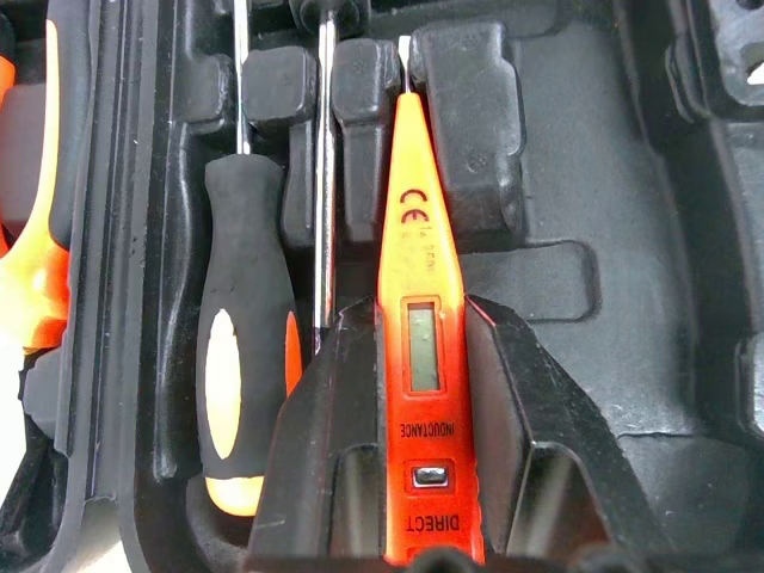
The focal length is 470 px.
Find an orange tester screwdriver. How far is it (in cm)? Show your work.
Pixel: (420, 239)
Endpoints: (384, 328), (465, 326)
Size in the image = sqrt((465 - 384)**2 + (328 - 326)**2) = 81 px
Physical size ~ 1.6 cm
Depth = focal length * physical size / size in the image = 470 * 1.6 / 81 = 9.3 cm
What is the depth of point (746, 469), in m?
0.098
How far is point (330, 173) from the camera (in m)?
0.112
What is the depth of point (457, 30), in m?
0.107
